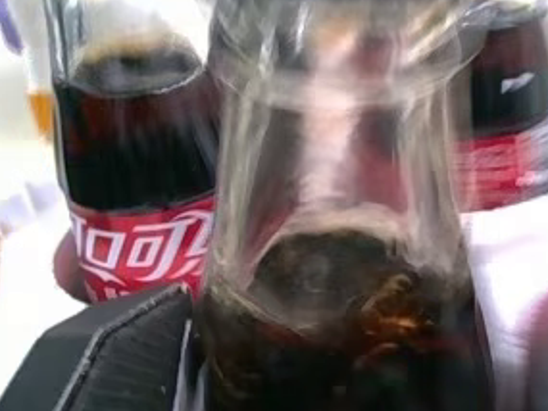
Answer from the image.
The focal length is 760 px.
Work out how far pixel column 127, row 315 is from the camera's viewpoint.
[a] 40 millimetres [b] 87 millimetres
b
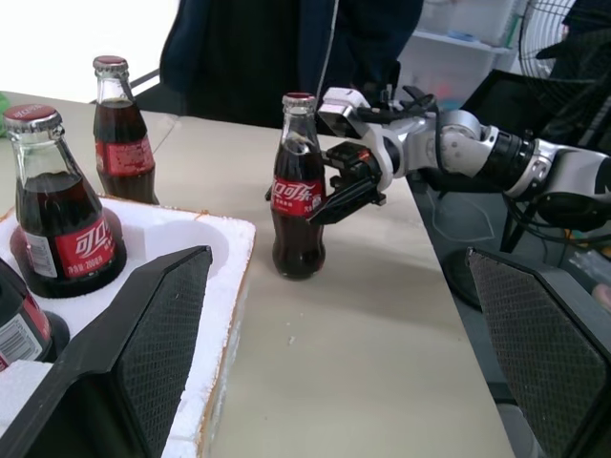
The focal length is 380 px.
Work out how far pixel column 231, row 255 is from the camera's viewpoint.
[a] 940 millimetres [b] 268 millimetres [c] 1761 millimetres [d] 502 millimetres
b
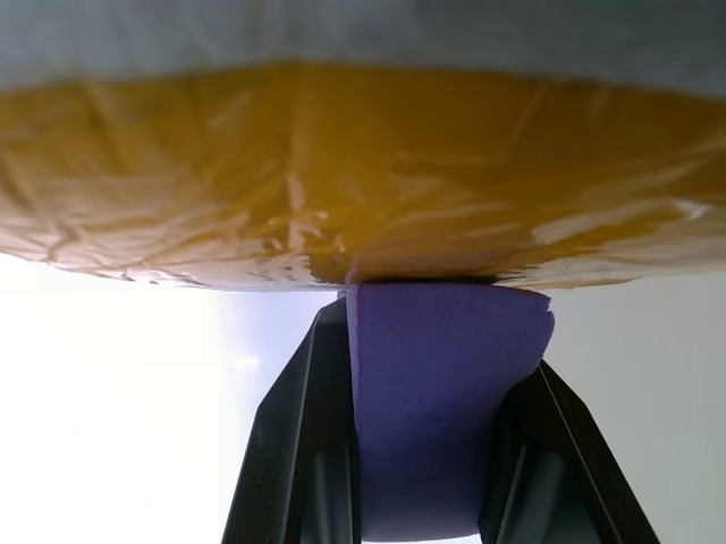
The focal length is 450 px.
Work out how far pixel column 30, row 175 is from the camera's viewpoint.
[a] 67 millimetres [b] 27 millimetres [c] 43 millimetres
c
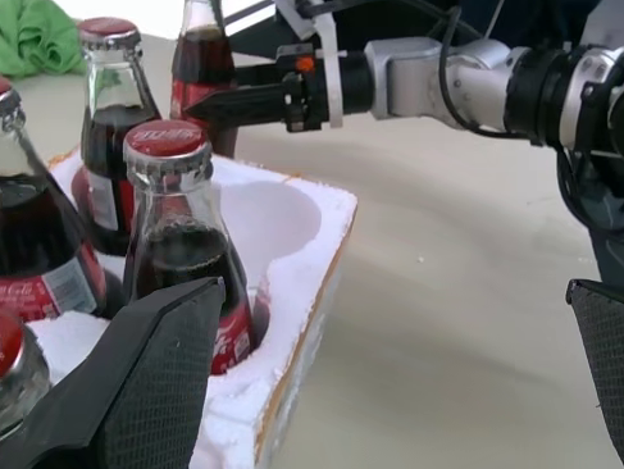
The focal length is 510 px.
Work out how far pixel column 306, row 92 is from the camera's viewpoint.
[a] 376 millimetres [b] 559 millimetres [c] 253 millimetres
a
